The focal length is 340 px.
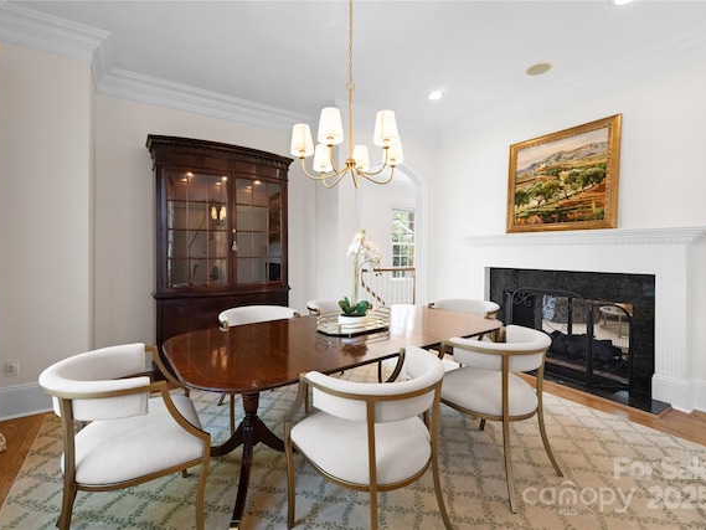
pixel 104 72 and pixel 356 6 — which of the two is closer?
pixel 356 6

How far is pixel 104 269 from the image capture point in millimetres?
3089

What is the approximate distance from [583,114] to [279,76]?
2.90 meters

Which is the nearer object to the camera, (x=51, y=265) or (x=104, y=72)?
(x=51, y=265)

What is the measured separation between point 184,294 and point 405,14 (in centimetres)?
290

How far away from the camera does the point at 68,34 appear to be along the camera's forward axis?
2427mm

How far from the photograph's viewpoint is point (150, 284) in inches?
130

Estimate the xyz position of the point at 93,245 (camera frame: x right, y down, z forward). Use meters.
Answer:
(-2.33, -0.18, 2.99)

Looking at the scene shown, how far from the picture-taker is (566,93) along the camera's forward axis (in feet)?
11.1

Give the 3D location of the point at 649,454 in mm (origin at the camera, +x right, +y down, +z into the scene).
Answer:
(1764, 1132, 2074)

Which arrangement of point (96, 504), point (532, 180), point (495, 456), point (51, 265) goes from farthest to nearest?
point (532, 180), point (51, 265), point (495, 456), point (96, 504)

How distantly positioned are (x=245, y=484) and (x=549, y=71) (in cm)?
390

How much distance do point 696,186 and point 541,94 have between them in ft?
5.19

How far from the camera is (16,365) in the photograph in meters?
2.38

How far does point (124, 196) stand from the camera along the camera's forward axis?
10.4 ft

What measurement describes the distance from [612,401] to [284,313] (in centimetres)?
275

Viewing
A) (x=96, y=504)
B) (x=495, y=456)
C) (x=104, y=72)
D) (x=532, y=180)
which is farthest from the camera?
(x=532, y=180)

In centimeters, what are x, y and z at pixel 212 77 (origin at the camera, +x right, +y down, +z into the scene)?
(-133, -176, 317)

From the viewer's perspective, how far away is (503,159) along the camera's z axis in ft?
13.0

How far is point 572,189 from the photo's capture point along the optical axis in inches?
131

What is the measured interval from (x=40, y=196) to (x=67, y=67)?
3.27ft

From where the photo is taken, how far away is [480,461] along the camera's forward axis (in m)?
1.98
